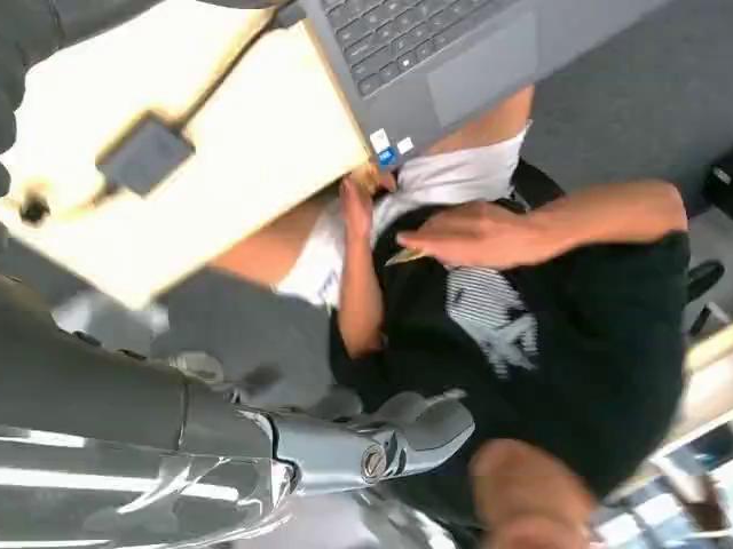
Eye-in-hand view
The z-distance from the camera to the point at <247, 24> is 397 mm.
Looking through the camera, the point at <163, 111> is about 416 mm away.
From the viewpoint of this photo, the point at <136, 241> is 504 mm away.
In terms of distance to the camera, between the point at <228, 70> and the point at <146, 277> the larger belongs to the point at <146, 277>.
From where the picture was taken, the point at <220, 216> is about 530 mm away.
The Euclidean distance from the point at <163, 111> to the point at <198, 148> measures 49 mm.
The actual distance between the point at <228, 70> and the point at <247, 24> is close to 41 mm.
